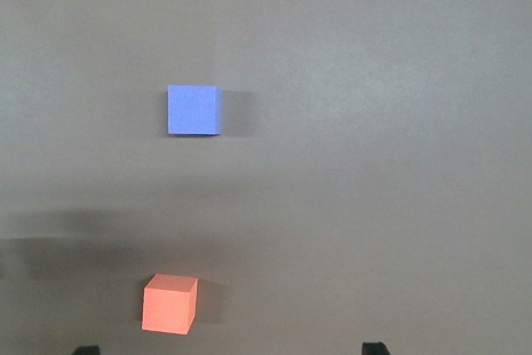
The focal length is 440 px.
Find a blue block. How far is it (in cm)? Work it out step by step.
Pixel: (193, 105)
Edge pixels: (168, 109), (221, 109)
Apparent size = 221 - 168 = 53 px
Real size: about 6.6 cm
Distance = focal length * real size / apparent size = 440 * 6.6 / 53 = 54.8 cm
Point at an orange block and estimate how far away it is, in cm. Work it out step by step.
Pixel: (171, 297)
Edge pixels: (166, 331), (172, 276)
Apparent size = sqrt((172 - 166)^2 + (331 - 276)^2) = 55 px
Real size: about 7.4 cm
Distance = focal length * real size / apparent size = 440 * 7.4 / 55 = 59.2 cm
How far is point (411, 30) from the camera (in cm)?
58.5
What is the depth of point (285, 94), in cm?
60.4
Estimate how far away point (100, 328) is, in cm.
66.8
